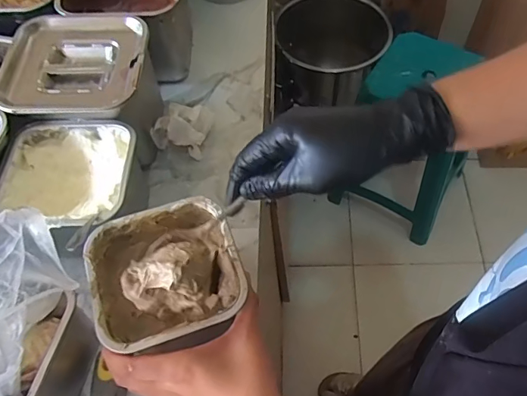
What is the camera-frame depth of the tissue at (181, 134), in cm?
51.6
